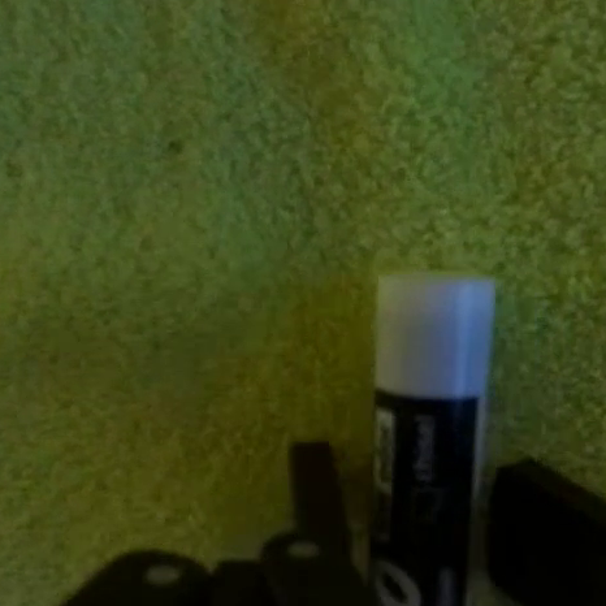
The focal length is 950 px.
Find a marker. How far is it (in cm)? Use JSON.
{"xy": [433, 419], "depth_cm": 15.0}
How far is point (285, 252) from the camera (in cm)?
16.9
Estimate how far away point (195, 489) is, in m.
0.182
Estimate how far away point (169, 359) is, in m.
0.180
